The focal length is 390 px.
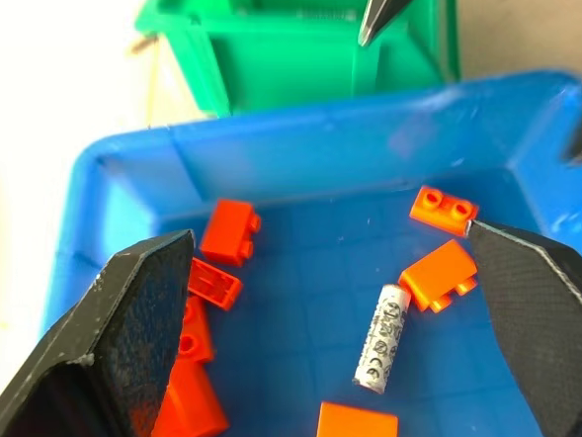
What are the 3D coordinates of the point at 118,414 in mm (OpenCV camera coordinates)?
(-27, 31, 62)

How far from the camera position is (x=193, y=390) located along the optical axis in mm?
165

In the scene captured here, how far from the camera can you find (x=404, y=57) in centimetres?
18.7

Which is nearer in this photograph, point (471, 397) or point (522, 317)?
point (522, 317)

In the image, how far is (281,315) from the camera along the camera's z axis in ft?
0.63

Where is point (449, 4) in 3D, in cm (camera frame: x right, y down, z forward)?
(9.6, -13.1, 23.5)

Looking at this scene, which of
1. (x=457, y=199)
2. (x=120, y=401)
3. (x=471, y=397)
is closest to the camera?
(x=120, y=401)

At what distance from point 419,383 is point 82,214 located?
16.4 centimetres

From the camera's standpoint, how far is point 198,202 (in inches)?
8.75

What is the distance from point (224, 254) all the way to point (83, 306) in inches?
5.44

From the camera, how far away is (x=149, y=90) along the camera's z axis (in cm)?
27.8

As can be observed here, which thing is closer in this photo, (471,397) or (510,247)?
(510,247)

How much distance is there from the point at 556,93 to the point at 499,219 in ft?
0.22

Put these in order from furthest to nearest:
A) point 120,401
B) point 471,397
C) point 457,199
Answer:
point 457,199 > point 471,397 > point 120,401

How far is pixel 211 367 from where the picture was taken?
7.19 inches

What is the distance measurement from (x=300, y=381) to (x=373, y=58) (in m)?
0.15

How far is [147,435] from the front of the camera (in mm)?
70

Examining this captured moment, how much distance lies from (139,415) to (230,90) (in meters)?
0.19

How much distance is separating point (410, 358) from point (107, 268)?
14.8 cm

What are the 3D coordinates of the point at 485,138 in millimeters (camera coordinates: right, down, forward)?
(101, -41, 201)

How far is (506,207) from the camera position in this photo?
0.21 meters

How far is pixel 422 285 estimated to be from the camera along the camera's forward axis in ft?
0.60
